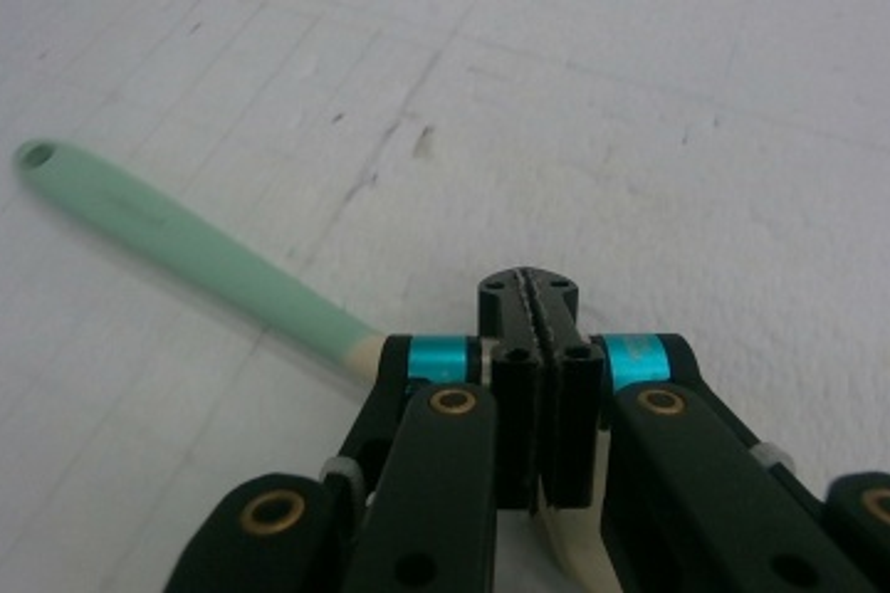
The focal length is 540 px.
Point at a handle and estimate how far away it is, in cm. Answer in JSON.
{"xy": [179, 243], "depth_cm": 12.6}
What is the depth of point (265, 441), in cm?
10.6
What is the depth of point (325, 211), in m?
0.128
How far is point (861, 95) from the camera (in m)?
0.138
